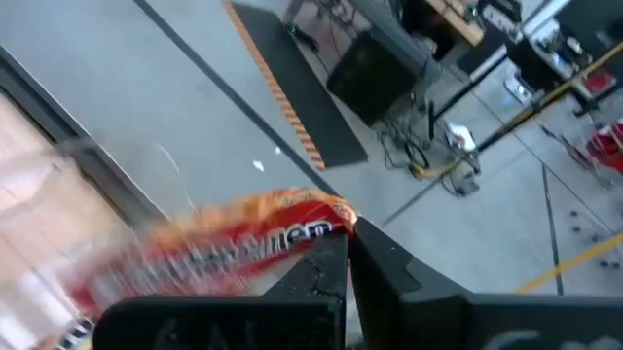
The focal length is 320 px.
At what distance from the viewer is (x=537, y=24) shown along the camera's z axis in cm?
227.1

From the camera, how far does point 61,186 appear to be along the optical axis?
24.4 centimetres

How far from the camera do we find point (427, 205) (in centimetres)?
216.9

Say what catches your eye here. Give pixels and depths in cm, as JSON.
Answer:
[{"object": "red noodle packet", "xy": [235, 255], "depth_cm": 10.8}]

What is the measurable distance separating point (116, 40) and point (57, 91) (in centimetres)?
42.6

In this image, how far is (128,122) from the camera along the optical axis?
50.77 inches

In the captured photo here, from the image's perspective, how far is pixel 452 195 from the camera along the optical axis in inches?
95.64

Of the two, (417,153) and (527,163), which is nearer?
(417,153)

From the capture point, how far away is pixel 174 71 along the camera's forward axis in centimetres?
157.9

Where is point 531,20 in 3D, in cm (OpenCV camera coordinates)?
(165.0, -118.1, 236.5)

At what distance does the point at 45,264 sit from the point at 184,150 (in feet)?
4.003

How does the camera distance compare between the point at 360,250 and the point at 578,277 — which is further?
the point at 578,277

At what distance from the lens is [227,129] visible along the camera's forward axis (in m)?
1.550

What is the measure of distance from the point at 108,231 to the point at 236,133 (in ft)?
4.487

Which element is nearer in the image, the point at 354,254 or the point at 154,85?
the point at 354,254

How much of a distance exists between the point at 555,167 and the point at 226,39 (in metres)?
4.164

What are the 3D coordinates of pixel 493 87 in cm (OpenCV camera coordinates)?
(213.9, -106.7, 372.6)

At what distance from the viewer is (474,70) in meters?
2.542
